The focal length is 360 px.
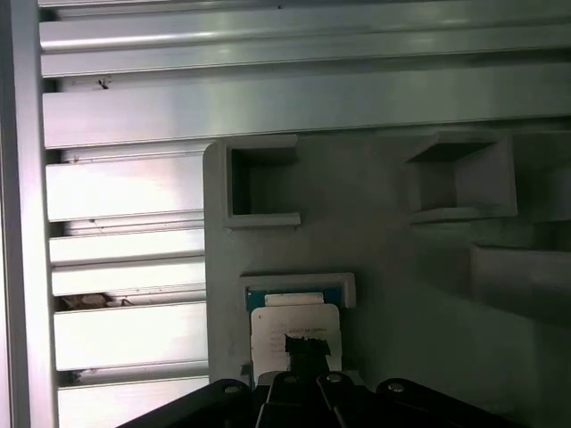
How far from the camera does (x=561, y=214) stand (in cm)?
17.2

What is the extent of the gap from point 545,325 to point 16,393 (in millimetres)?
282

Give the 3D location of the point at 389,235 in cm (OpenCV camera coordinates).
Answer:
(5.5, 0.9, 18.6)

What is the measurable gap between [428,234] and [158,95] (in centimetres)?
16.4

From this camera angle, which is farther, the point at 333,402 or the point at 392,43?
the point at 392,43

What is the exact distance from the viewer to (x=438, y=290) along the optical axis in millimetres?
186

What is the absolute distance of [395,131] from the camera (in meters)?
0.195

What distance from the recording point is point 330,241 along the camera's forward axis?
0.185m

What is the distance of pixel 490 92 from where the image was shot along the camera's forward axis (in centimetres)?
19.8

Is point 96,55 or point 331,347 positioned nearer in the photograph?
point 331,347

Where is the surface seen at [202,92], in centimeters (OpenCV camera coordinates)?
(-4.5, -7.0, 19.3)

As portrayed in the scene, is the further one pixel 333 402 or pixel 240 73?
pixel 240 73

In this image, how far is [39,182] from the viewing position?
188 millimetres

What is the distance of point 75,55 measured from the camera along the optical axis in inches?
7.56

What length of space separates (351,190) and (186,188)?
0.087m

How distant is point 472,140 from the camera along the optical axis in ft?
0.500

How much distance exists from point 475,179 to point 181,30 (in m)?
0.174

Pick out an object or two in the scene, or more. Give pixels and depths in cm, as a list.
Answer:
- fixture plate [401, 268]: 18.6 cm
